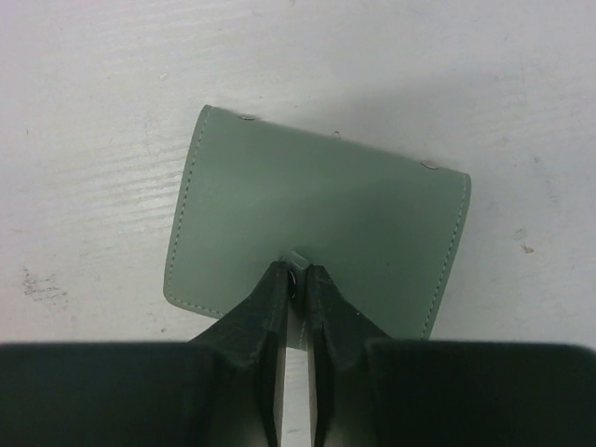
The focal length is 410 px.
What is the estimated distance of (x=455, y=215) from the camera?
145 mm

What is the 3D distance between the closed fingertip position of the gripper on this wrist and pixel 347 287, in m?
0.020

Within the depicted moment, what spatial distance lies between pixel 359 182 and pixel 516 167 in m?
0.067

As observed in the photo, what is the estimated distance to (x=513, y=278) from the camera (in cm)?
16.5

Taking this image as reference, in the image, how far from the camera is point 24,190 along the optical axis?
0.166m

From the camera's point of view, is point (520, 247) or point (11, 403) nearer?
point (11, 403)

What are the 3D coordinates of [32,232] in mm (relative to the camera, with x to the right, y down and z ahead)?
(-111, 4, 169)

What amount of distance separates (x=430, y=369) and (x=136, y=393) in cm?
2.3

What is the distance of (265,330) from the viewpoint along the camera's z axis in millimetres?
85

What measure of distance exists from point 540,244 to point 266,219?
4.41 inches

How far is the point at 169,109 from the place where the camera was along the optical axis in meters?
0.159

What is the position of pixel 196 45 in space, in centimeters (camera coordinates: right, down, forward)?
(-3.9, -6.9, 15.5)

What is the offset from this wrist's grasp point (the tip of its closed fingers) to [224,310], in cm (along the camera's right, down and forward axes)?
(-2.8, 1.5, 0.6)

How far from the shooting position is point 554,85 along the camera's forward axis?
153 millimetres

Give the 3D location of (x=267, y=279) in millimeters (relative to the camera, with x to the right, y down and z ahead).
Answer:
(-9, 17, 124)

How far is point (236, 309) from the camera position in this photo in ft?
0.323

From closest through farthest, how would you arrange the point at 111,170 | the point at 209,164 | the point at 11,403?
1. the point at 11,403
2. the point at 209,164
3. the point at 111,170

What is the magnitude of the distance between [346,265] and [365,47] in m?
0.083

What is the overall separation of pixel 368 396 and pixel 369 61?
142mm

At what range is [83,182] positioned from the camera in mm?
165

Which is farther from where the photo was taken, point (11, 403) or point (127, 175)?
point (127, 175)

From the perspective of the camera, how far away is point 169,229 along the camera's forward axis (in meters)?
0.167

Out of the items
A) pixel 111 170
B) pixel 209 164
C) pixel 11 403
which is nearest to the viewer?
pixel 11 403

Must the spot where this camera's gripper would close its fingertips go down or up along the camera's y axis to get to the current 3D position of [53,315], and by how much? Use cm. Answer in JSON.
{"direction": "down", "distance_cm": 2.1}

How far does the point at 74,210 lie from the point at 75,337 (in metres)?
0.055

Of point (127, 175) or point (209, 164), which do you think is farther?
point (127, 175)

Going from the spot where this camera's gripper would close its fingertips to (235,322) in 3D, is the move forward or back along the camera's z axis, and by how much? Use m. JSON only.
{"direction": "back", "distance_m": 0.060}
